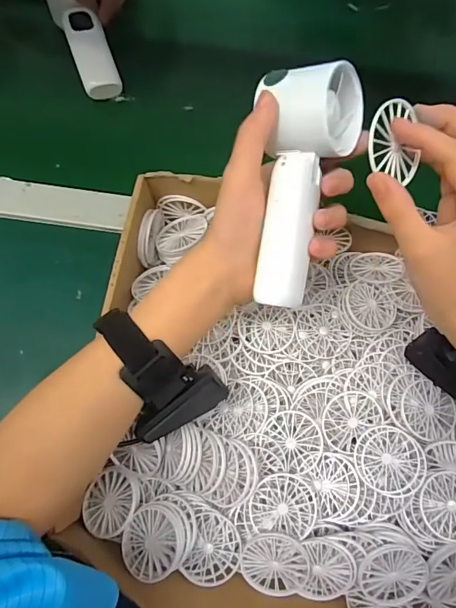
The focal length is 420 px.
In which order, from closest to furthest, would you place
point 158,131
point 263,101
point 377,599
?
point 263,101 → point 377,599 → point 158,131

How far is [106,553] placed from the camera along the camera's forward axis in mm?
318

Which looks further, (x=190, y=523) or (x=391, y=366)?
(x=391, y=366)

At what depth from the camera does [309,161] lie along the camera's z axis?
27.6 centimetres

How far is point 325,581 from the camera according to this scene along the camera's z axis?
11.95 inches

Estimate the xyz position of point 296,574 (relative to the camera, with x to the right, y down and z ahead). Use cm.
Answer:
(5.3, 20.4, 30.4)

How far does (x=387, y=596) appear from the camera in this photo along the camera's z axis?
29.7 cm

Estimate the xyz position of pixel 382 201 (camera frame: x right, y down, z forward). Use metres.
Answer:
(0.096, -0.062, 0.253)

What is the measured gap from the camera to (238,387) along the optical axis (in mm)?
360

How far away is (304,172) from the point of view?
27.6 cm

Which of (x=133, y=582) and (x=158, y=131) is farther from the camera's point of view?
(x=158, y=131)

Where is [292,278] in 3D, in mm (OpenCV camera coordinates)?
(44, -16, 280)

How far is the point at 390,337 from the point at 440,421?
0.083 metres

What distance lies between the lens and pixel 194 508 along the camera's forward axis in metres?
0.327

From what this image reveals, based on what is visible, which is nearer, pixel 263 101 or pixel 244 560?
pixel 263 101

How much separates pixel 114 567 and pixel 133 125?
1.063 m

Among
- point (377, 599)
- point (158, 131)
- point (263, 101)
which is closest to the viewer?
point (263, 101)

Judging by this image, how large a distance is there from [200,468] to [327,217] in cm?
21.5

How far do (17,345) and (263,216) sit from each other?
0.919 ft

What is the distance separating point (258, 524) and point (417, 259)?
0.225 m

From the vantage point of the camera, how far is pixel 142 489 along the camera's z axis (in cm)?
35.2

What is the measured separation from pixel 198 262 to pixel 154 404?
107 millimetres

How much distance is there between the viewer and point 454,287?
25.5cm
